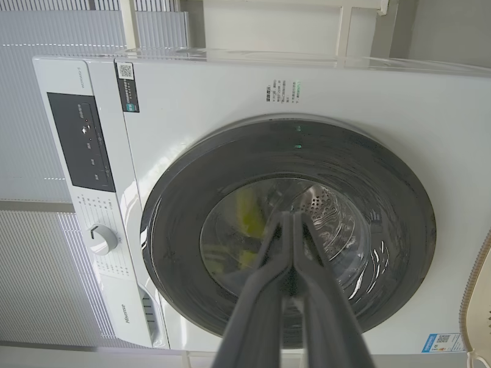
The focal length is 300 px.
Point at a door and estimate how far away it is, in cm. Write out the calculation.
Position in the image: (406, 197)
Edges: (141, 230), (434, 221)
Size in the image = √((434 − 141)² + (230 − 221)²) = 293 px
Physical size ≈ 42.9 cm
Depth = focal length × physical size ÷ size in the image = 300 × 42.9 ÷ 293 = 43.9 cm
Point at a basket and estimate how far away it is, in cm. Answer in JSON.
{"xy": [479, 318], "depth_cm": 49.9}
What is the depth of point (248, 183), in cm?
43.3
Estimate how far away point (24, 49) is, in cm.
120.6
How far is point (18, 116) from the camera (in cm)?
132.8
